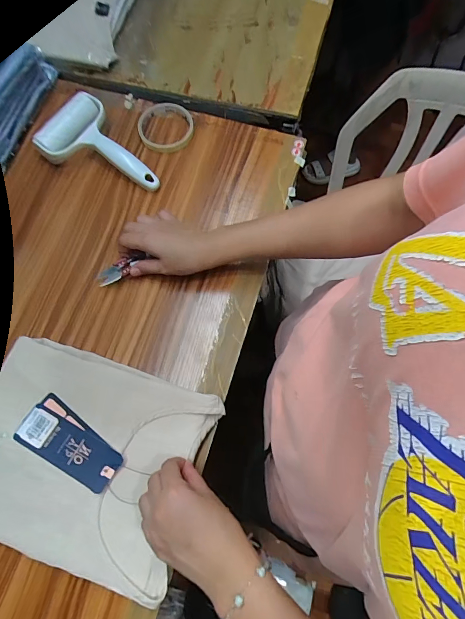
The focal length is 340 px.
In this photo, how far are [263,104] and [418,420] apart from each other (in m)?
0.528

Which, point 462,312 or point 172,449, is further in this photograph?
point 172,449

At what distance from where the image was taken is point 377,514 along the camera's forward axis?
0.163 meters

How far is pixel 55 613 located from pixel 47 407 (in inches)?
8.75

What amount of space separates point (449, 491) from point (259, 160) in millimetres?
492

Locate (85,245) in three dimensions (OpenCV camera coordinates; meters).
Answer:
(-0.236, -0.103, 0.551)

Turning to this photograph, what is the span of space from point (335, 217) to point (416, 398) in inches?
9.90

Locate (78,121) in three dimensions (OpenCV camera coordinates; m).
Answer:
(-0.232, -0.282, 0.513)

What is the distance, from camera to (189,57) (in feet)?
2.029

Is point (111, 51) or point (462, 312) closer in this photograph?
point (462, 312)

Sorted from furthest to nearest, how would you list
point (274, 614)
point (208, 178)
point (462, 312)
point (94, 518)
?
point (208, 178)
point (94, 518)
point (274, 614)
point (462, 312)

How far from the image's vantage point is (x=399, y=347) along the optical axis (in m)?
0.165

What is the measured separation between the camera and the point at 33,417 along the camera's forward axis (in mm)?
388

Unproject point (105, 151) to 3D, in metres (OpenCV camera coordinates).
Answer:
(-0.180, -0.224, 0.484)

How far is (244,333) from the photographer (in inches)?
17.70

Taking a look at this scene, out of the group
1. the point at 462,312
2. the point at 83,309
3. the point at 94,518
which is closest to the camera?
the point at 462,312

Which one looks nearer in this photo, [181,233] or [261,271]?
[181,233]

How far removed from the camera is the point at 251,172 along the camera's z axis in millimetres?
519

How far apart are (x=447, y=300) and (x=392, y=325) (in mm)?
27

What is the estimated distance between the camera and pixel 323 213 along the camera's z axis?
366 millimetres

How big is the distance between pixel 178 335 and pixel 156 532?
21.8 cm

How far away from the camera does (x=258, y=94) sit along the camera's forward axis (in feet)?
2.369

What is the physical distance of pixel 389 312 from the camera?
174 mm
